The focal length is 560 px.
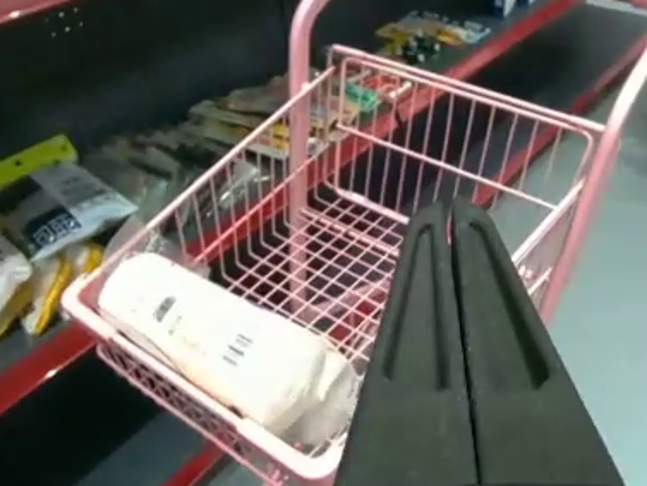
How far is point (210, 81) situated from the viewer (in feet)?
3.591

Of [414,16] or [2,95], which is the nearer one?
[2,95]

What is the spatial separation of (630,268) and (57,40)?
1186 millimetres

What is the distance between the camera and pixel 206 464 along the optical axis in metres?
1.071

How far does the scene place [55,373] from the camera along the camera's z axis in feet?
2.651

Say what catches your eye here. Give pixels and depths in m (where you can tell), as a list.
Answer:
- cart [368, 189]
- white pack [222, 344]: 0.454 m

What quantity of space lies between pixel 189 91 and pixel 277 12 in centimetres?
23.8

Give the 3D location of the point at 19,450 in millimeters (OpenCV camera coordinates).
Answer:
(-450, 311, 917)

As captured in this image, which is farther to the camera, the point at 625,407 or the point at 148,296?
the point at 625,407

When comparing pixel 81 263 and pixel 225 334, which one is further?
pixel 81 263

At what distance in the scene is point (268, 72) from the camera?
3.894ft

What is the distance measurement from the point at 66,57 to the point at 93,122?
0.371 ft

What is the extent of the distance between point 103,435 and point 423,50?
3.138 feet

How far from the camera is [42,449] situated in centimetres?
94.9

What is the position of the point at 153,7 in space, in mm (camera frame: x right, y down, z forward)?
(-270, -377, 952)

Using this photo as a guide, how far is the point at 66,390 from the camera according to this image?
3.032ft

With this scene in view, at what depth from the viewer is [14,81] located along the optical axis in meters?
0.861

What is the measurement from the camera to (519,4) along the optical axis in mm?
1295
